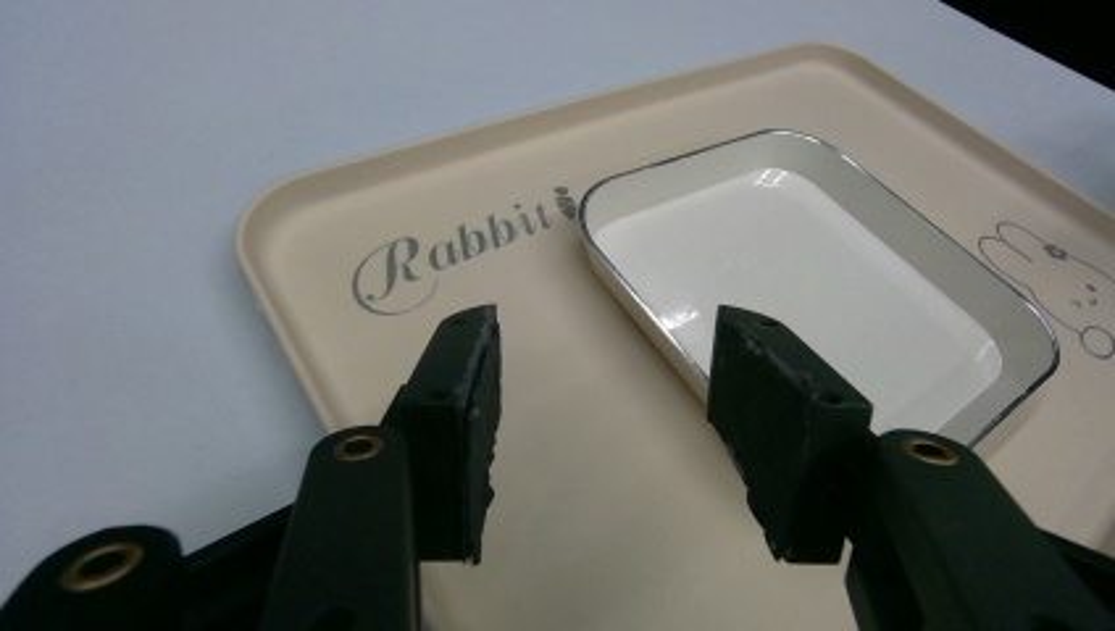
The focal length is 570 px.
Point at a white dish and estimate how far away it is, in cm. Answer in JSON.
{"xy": [753, 224], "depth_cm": 25.8}
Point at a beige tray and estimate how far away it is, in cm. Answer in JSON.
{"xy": [424, 230], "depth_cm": 22.5}
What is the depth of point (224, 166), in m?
0.232
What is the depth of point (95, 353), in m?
0.174
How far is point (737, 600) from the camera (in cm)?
15.8
